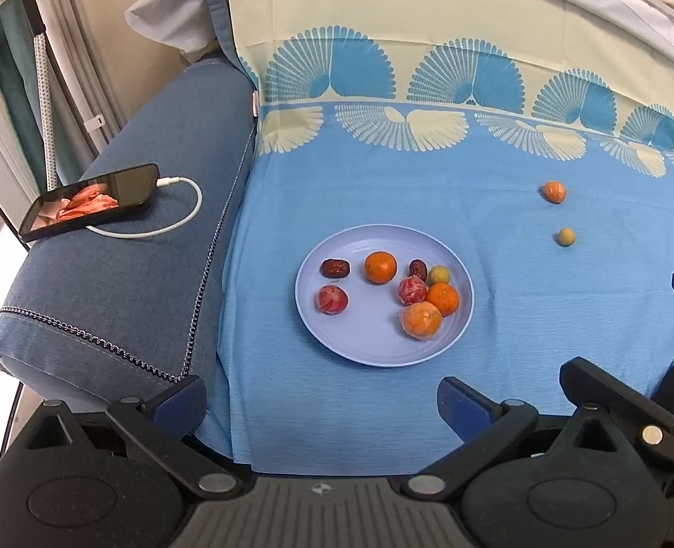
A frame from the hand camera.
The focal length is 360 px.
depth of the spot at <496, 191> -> About 53.2 centimetres from the camera.
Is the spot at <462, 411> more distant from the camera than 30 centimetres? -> No
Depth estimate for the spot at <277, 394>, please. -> 33.2 centimetres, roughly.
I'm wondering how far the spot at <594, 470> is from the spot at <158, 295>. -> That's roughly 32.5 centimetres.
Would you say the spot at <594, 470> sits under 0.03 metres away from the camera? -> No
